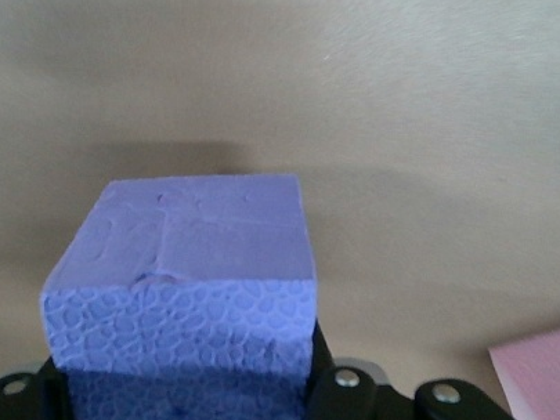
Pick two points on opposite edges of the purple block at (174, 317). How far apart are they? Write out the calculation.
Actual size ≈ 5.8 cm
Edge pixels: (43, 317), (314, 317)
Size in pixels = 314 − 43 = 271 px
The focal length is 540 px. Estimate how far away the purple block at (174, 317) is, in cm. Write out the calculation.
Distance = focal length × actual size ÷ size in pixels = 540 × 5.8 ÷ 271 = 11.6 cm
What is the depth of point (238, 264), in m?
0.117
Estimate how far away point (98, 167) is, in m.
0.215
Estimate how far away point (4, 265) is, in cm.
22.7
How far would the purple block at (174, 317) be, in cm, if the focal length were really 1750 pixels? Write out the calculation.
Distance = focal length × actual size ÷ size in pixels = 1750 × 5.8 ÷ 271 = 37.5 cm
